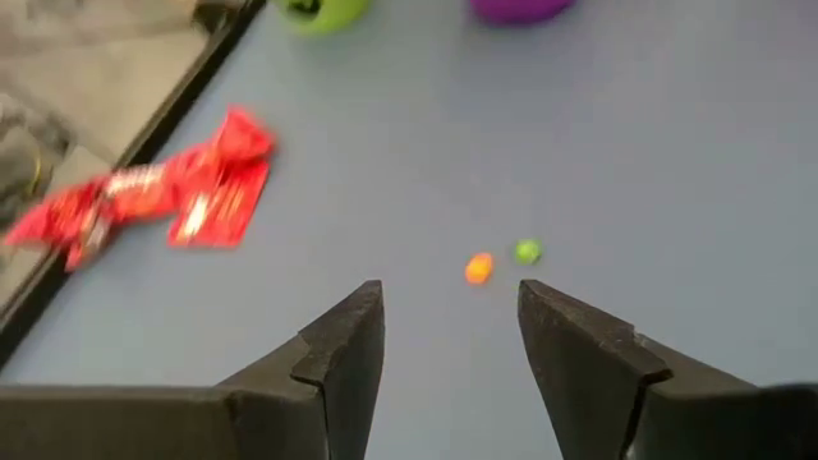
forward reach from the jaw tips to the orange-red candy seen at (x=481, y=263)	0.14 m
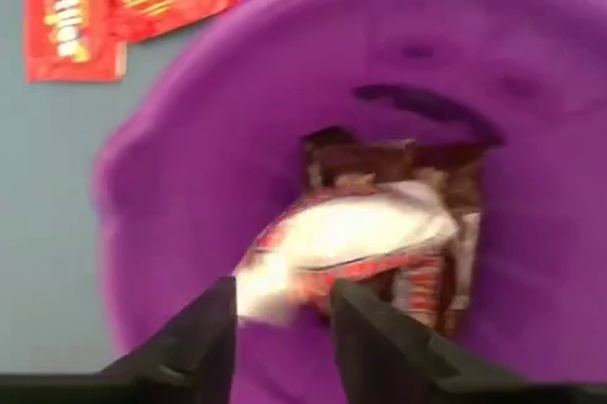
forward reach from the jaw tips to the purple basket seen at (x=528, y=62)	0.02 m
